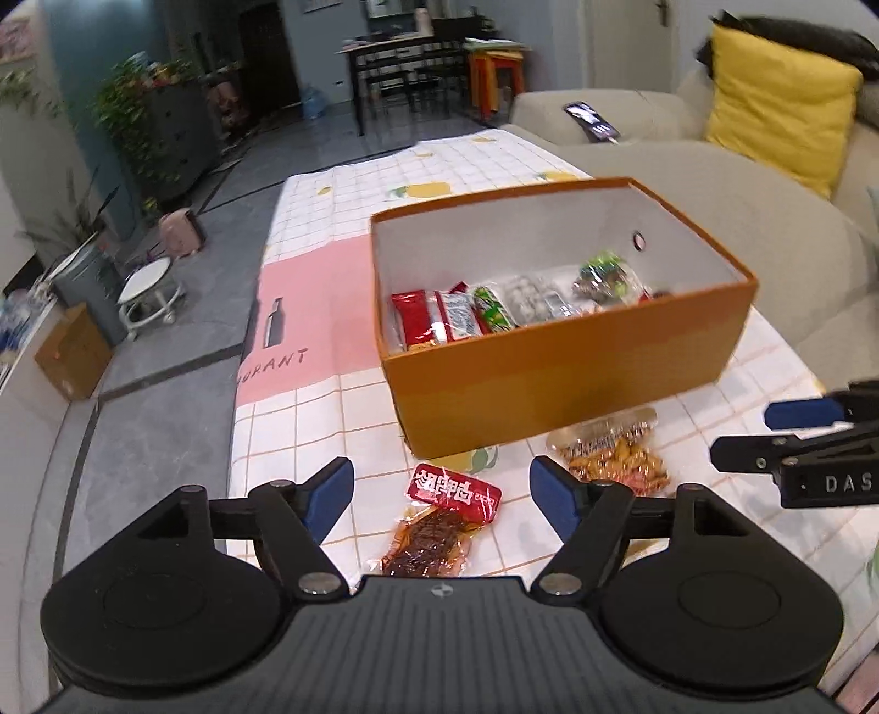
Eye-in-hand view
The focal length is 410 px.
<question>To be centred horizontally in the shot, must the phone seen at 599,129 move to the right or to the left?</question>
<answer>Left</answer>
<question>To reach the red packet seen at 462,494, which way would the phone seen at 599,129 need to slide across the image, right or left?</question>
<answer>Left</answer>
<question>Quick one: the red packet seen at 462,494 narrower than 4 centimeters?</question>
<answer>Yes</answer>
<question>which way does the orange box seen at 465,395 need to move to get to the phone seen at 599,129? left or right?</question>
<answer>Right</answer>
